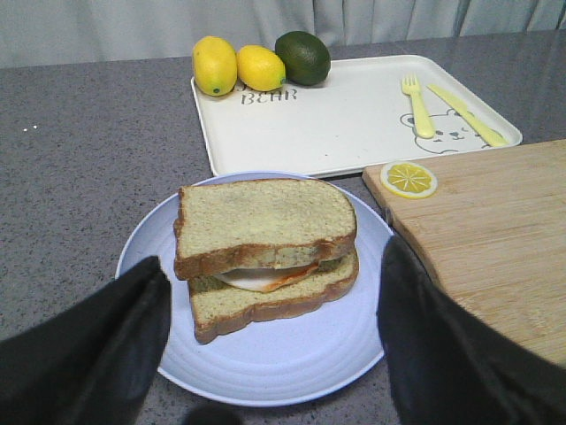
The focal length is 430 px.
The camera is 29.2 centimetres above the work surface.
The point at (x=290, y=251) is 6.3 centimetres above the work surface.
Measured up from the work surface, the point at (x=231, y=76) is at 3.4 centimetres.
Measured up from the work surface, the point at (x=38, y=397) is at 22.8 centimetres.
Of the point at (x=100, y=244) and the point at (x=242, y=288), the point at (x=100, y=244) is lower.
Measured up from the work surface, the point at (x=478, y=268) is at 1.6 centimetres.
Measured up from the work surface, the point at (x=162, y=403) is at 0.0 centimetres.
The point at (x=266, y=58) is 5.1 centimetres above the work surface.
